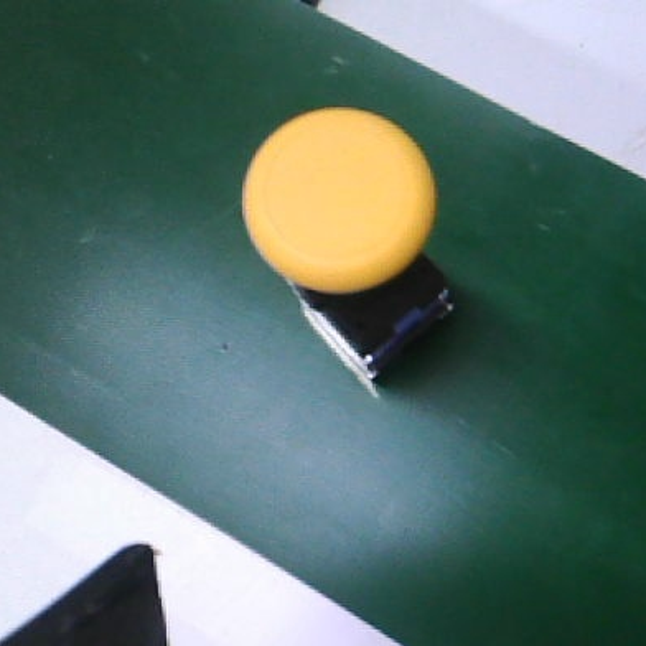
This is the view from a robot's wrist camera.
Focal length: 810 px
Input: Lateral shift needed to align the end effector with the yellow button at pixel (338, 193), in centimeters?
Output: 1.7 cm left
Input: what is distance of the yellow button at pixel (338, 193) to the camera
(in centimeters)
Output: 15.5 cm
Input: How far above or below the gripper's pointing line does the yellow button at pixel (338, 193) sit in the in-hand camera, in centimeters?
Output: 4.9 cm up
